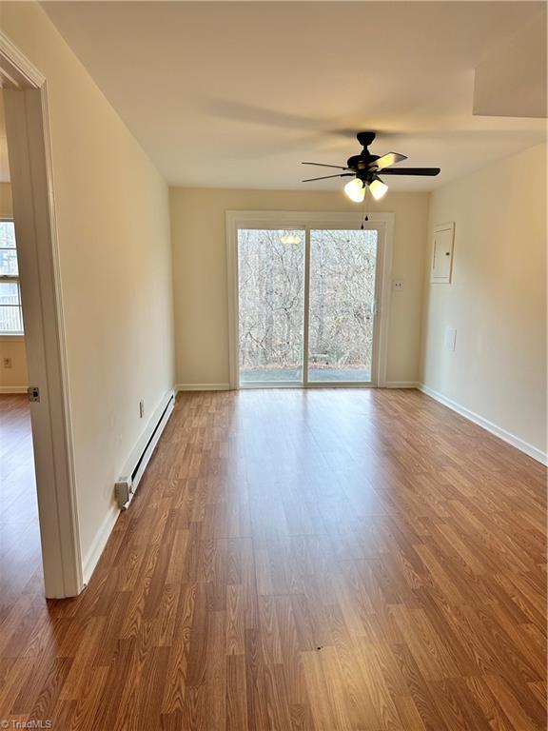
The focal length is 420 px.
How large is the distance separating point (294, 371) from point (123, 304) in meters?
3.02

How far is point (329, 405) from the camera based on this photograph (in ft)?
15.5

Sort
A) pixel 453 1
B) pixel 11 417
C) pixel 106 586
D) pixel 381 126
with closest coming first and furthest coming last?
pixel 453 1
pixel 106 586
pixel 381 126
pixel 11 417

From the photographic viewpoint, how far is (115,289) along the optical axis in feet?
8.64

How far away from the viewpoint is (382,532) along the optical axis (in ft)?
7.68

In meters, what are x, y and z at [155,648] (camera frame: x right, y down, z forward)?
(-0.45, 1.08, 1.59)

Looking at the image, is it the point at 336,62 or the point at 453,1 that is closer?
the point at 453,1

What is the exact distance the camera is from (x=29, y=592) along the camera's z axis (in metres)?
1.88

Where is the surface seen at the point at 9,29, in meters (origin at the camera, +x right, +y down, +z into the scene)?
(-0.88, -1.12, 1.38)

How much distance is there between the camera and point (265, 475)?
3.02m

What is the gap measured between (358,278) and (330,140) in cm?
232

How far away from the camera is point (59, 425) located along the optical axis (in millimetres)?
1729

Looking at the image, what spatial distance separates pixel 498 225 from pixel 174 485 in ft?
11.8

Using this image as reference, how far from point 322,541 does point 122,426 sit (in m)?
1.46

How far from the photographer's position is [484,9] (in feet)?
5.41

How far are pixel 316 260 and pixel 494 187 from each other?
81.6 inches

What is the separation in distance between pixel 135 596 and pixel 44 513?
547mm

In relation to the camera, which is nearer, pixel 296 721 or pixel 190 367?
pixel 296 721

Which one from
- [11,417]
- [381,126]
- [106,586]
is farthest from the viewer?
[11,417]

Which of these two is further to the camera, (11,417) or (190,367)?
(190,367)

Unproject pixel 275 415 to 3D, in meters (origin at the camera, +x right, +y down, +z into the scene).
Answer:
(0.01, 0.52, 4.36)

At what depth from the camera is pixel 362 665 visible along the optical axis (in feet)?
5.05

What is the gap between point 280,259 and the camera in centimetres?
521
